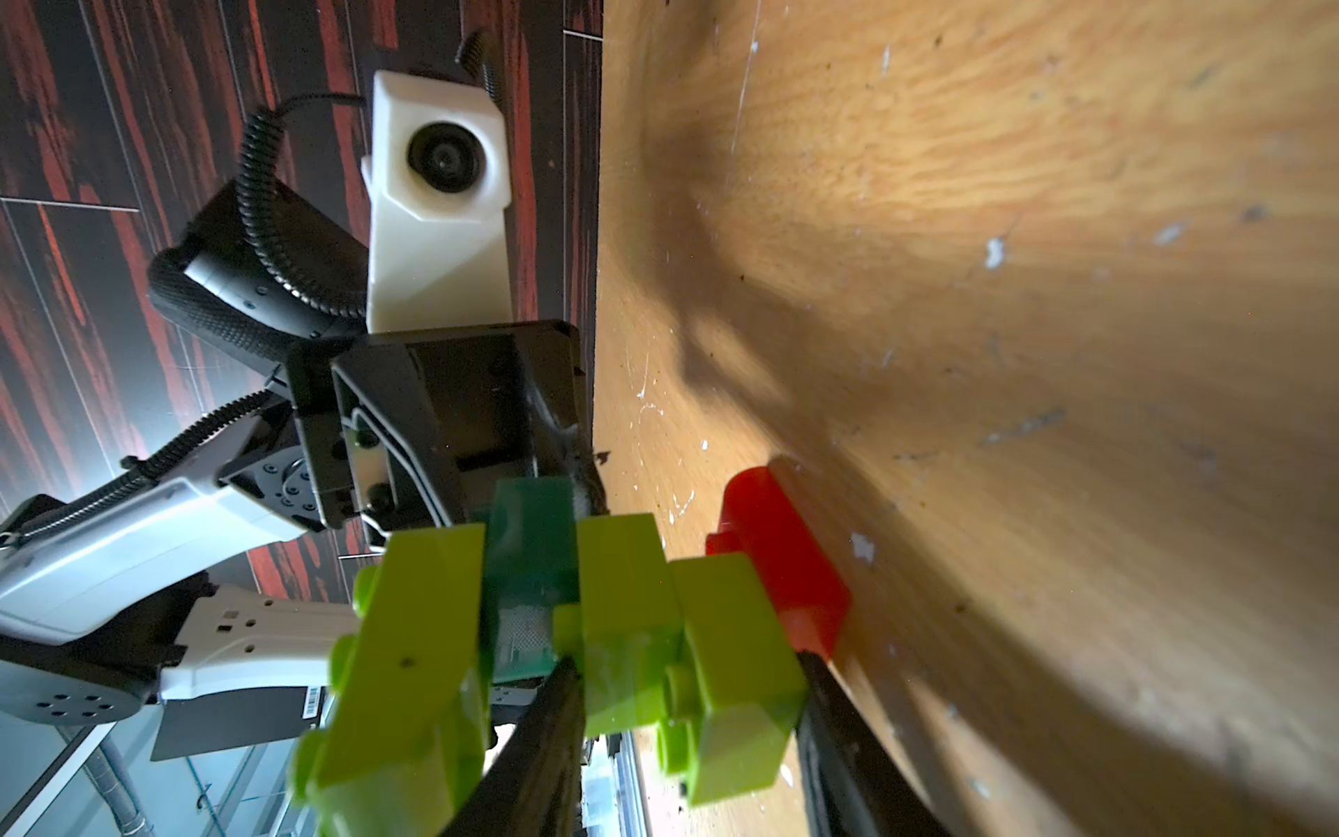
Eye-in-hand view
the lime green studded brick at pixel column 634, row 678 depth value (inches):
3.4
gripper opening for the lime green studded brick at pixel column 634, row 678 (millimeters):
18
